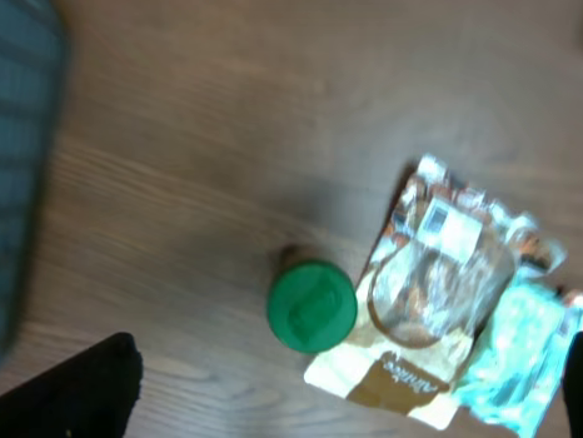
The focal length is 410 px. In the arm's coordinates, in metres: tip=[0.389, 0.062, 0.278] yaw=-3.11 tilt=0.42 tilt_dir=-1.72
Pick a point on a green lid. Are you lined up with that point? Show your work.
Green lid: pixel (313, 299)
Where the gripper would land: (305, 237)
Offset right in the picture ≈ 0.005 m
Offset up in the picture ≈ -0.035 m
Picture right, in the arm's axes = (cos(yaw), sin(yaw)) = (cos(-3.11), sin(-3.11)) = (-1.000, -0.032)
Picture up, in the arm's axes = (-sin(yaw), cos(yaw)) = (0.032, -1.000)
Move = offset right · picture right + offset up · picture up = 0.005 · (-1.000, -0.032) + (-0.035) · (0.032, -1.000) = (-0.006, 0.035) m
Goal = tip + move = (0.389, 0.062) + (-0.006, 0.035) = (0.383, 0.097) m
Distance to move = √((-0.006)² + 0.035²) = 0.036 m
Lined up (within 0.02 m)? 0.036 ≥ 0.02, so no
